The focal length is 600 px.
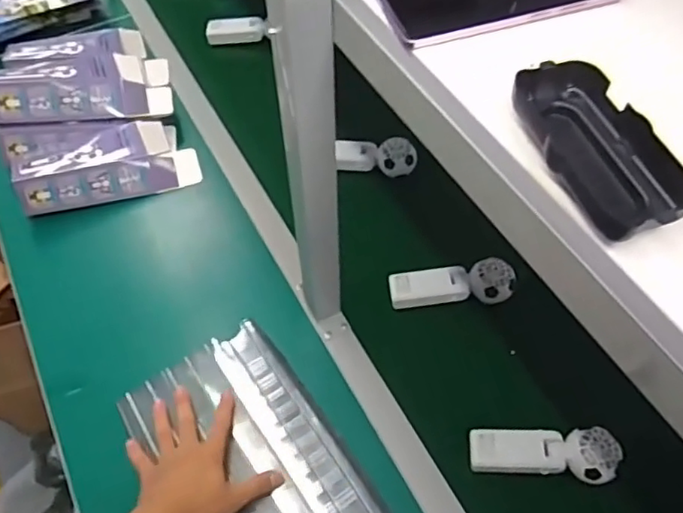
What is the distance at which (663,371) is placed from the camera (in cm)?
28.8

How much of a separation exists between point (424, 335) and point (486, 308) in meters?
0.093

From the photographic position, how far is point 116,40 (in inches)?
42.67

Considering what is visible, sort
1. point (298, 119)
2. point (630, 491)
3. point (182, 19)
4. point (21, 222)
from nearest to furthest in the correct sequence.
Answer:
point (298, 119), point (630, 491), point (21, 222), point (182, 19)

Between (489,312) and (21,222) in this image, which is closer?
(489,312)

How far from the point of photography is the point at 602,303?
0.308m

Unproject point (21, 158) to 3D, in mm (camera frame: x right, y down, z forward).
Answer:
(-477, -148, 907)

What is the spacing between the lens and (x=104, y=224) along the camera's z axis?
0.940 metres

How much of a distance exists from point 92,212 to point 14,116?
183mm

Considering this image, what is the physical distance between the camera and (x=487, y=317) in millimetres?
808

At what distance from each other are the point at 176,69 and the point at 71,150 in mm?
276

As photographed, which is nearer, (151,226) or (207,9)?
(151,226)

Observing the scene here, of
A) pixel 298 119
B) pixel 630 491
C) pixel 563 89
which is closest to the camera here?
pixel 563 89

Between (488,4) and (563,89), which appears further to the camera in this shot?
(488,4)

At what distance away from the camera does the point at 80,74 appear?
95.4cm

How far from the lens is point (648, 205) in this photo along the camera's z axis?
297mm

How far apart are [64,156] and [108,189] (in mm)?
81

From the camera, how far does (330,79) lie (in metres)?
0.493

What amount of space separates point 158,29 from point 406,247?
0.693 metres

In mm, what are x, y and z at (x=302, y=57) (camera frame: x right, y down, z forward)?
(-30, -157, 468)

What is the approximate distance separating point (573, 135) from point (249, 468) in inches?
19.19

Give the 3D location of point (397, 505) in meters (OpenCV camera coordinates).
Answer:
(0.066, 0.289, 0.703)

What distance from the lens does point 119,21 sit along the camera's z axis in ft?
3.905
